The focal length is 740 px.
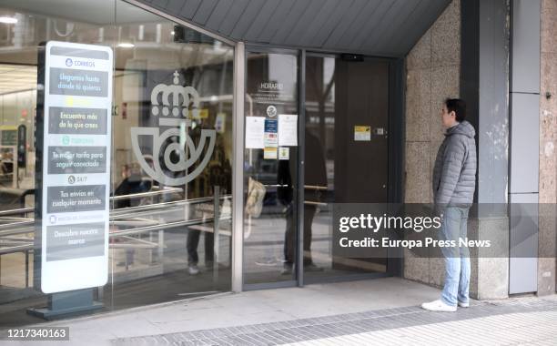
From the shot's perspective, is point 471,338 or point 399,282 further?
point 399,282

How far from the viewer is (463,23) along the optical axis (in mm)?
7605

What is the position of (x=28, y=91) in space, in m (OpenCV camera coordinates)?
(-2.24, -0.73, 6.58)

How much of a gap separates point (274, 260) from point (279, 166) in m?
1.05

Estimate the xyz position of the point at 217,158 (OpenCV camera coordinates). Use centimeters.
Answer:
(-64, -15, 761)

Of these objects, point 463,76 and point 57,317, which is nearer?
point 57,317

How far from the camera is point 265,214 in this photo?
795 cm

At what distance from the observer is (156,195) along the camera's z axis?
24.1 feet

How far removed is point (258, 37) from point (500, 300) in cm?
366

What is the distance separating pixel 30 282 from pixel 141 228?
1.22 m

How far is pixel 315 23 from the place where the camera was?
7645 mm

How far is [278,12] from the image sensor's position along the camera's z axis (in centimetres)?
735

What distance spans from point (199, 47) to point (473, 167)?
9.73ft

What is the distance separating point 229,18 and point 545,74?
3.38m

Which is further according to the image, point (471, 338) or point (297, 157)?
point (297, 157)

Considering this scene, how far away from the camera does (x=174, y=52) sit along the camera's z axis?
24.2 ft

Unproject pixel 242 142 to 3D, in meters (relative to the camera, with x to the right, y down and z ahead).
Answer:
(-0.37, -0.32, 7.67)

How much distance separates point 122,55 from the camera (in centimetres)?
695

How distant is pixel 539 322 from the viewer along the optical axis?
6699 mm

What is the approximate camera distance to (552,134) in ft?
25.8

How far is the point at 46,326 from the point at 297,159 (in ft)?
10.3
